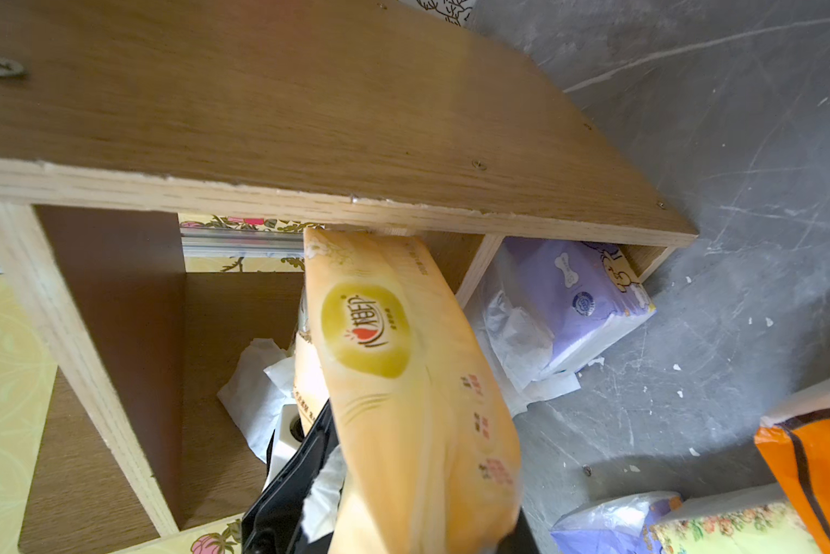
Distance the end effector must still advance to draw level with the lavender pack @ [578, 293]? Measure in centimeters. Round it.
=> 16 cm.
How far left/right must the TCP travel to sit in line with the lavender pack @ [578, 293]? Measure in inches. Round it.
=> 3 in right.
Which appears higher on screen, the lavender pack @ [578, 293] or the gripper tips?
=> The lavender pack @ [578, 293].
